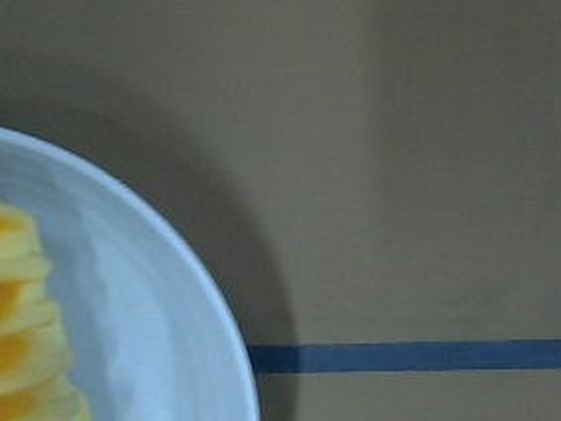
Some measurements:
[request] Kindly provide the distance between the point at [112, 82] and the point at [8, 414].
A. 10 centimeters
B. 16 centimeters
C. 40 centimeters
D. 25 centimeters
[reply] A. 10 centimeters
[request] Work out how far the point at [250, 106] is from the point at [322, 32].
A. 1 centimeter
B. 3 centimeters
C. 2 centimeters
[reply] B. 3 centimeters
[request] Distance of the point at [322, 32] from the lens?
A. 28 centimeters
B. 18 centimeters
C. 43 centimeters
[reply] A. 28 centimeters
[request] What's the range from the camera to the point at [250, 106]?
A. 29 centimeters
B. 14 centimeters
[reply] A. 29 centimeters
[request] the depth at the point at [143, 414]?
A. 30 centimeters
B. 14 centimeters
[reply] A. 30 centimeters
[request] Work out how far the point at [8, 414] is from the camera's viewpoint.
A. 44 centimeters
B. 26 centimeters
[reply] B. 26 centimeters
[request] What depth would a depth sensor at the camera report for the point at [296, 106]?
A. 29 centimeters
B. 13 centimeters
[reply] A. 29 centimeters
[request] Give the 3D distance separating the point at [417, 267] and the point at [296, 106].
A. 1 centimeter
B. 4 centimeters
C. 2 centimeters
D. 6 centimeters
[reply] D. 6 centimeters
